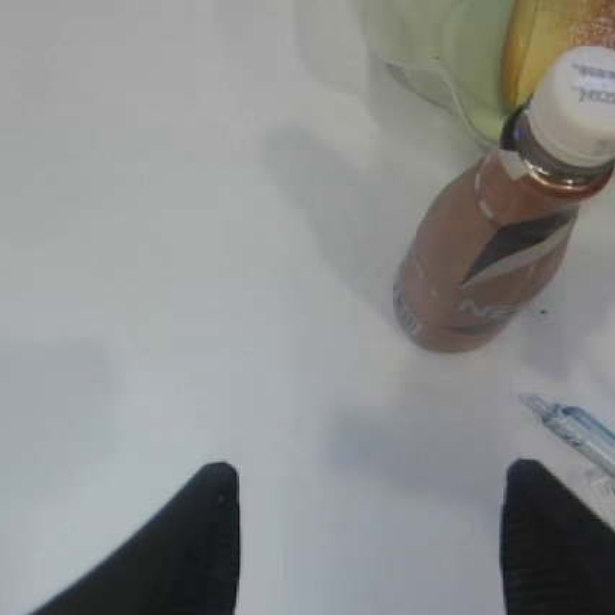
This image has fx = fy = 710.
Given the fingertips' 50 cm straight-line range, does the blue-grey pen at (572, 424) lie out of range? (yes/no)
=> no
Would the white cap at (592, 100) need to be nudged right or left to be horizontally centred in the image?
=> left
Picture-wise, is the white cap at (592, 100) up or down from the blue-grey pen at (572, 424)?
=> up
